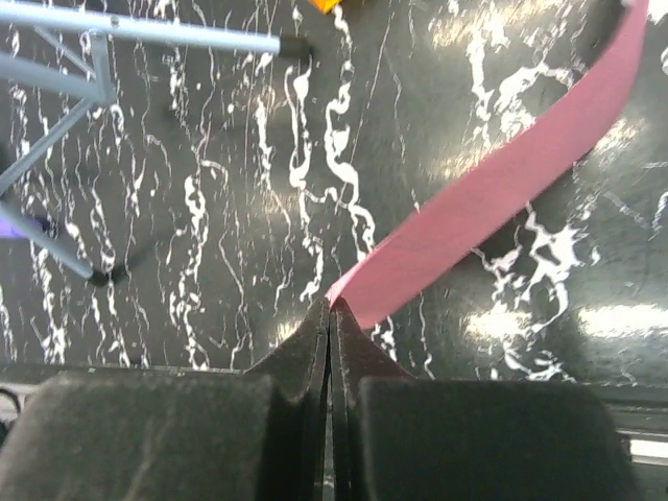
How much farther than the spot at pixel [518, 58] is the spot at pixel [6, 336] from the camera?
about 0.343 m

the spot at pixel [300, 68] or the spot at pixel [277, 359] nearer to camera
the spot at pixel [277, 359]

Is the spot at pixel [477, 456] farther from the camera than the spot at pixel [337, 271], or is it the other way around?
the spot at pixel [337, 271]

